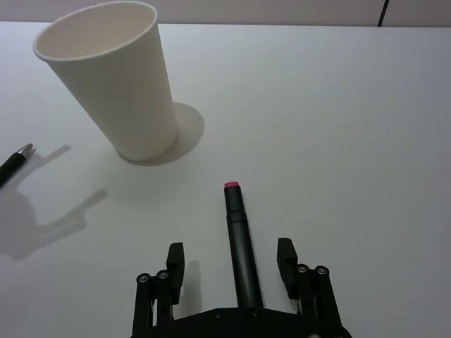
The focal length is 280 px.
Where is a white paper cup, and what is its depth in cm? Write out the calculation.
Location: (115, 38)
Edges: (84, 108), (160, 43)
Apparent size = sqrt((160 - 84)**2 + (108 - 43)**2) = 100 px
Actual size ~ 7.4 cm
Distance from the camera = focal length * actual size / apparent size = 280 * 7.4 / 100 = 20.7 cm
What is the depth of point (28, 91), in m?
0.361
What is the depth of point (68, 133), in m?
0.304
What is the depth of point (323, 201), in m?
0.229
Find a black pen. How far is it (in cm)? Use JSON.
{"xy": [17, 158], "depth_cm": 27.1}
